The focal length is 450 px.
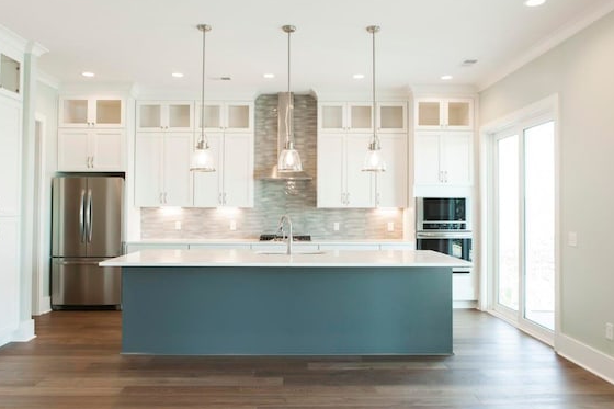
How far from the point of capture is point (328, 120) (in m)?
6.13

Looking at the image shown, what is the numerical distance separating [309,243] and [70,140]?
3.33 meters

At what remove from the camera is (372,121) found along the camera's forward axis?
241 inches

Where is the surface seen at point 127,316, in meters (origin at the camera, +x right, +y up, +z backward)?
(-1.51, -0.94, -3.82)

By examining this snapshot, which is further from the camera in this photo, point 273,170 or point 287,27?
point 273,170

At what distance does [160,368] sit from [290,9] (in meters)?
3.01

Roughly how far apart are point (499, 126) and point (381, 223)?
1979mm

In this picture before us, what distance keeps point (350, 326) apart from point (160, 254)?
5.76 feet

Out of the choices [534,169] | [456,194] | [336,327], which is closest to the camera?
[336,327]

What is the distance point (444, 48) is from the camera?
175 inches

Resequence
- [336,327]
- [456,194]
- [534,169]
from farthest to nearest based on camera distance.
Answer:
1. [456,194]
2. [534,169]
3. [336,327]

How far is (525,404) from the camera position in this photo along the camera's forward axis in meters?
2.96

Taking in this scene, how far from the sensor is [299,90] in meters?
6.05

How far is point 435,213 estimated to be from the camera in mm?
5735

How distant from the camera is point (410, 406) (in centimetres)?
291

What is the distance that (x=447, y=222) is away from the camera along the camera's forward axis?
18.8ft

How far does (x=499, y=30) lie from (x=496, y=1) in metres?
0.62

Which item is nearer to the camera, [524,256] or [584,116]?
[584,116]

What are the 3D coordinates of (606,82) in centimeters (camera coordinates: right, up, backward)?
(227, 92, -344)

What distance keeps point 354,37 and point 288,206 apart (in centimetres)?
274

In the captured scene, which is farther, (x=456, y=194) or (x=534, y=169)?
(x=456, y=194)

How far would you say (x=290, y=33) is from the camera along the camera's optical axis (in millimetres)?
4042

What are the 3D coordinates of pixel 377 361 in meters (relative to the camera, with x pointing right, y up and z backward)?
(0.59, -1.30, -3.76)
